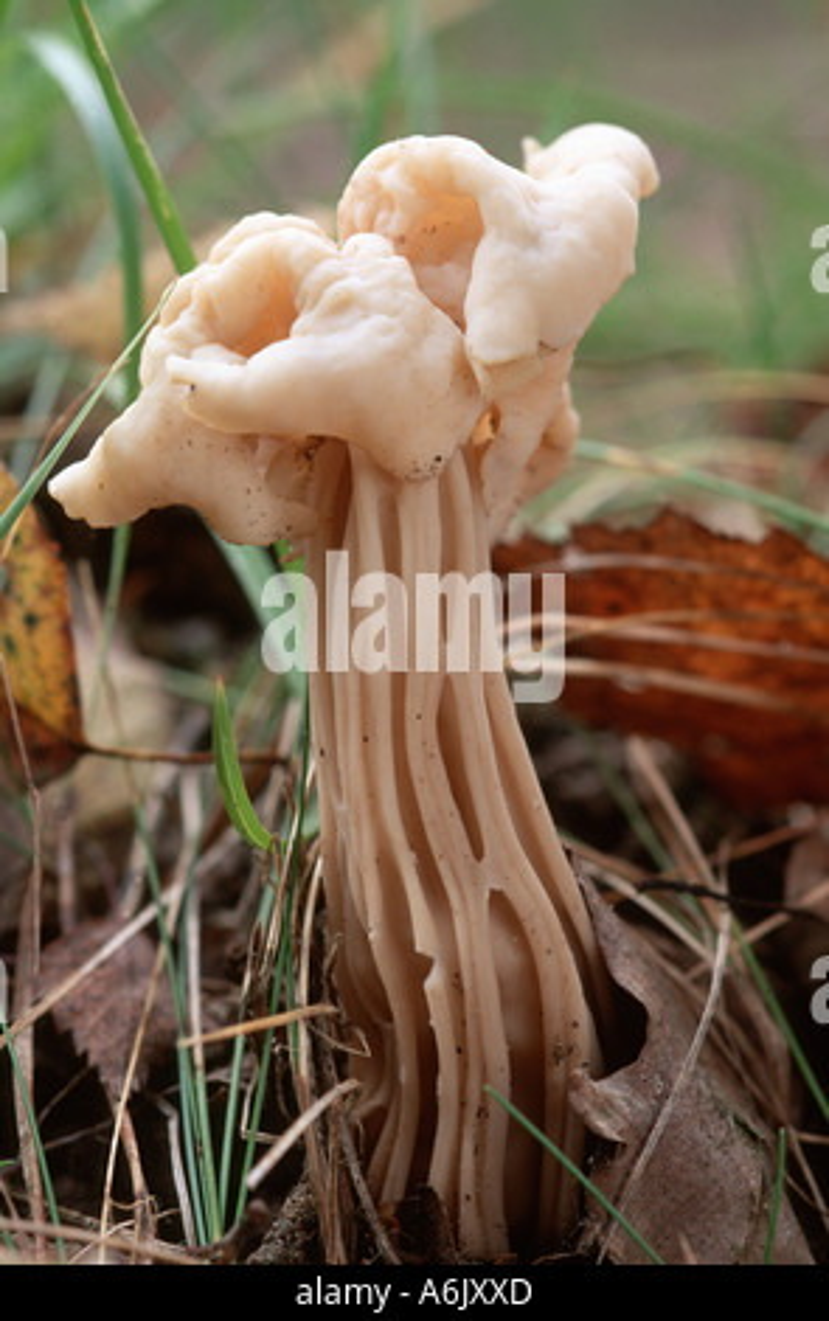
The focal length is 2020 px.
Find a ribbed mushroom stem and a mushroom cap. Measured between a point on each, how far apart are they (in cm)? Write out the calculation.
Ribbed mushroom stem: at (448, 886), depth ≈ 15.0 cm
Mushroom cap: at (377, 338), depth ≈ 13.6 cm
Offset in the image plane ≈ 3.9 cm
Depth offset = 15.0 - 13.6 = 1.4 cm
Distance = sqrt(offset in the image plane^2 + depth offset^2) = sqrt(3.9^2 + 1.4^2) = 4.1 cm
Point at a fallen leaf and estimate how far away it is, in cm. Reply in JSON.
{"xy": [698, 1125], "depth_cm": 15.4}
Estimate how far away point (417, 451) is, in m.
0.140
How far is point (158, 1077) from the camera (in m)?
0.173
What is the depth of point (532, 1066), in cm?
15.5
